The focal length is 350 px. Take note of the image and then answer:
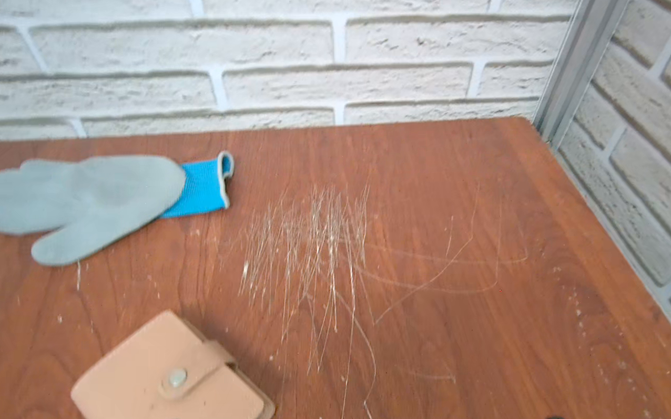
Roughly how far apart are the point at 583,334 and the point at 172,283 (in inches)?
13.35

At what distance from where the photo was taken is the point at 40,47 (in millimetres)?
403

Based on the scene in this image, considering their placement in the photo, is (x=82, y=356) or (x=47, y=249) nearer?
(x=82, y=356)

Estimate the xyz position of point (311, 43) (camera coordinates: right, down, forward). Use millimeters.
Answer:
(-25, -171, 410)

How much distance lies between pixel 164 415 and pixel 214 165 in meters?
0.239

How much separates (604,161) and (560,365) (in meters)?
0.263

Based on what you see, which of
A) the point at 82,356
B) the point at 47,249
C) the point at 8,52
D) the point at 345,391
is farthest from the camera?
the point at 8,52

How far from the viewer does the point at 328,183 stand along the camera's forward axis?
1.273ft

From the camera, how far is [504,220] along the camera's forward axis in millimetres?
344

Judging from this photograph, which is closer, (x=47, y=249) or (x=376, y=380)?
(x=376, y=380)

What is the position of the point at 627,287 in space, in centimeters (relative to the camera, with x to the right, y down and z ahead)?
(25.3, 6.4, 28.5)

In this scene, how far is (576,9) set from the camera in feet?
1.288

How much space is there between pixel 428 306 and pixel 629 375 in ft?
0.499

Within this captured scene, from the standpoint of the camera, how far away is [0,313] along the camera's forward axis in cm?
30.0

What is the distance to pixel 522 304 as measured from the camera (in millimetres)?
280

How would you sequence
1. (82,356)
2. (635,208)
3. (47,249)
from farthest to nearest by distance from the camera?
(635,208) → (47,249) → (82,356)

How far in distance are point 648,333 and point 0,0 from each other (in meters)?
0.639

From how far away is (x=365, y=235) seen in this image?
33.7 cm

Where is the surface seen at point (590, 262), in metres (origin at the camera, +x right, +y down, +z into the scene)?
(0.233, 0.045, 0.304)

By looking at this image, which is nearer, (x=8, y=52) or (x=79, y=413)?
(x=79, y=413)

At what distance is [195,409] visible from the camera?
0.707ft

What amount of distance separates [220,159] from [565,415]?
14.41 inches

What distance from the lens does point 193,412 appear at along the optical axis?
0.214 metres
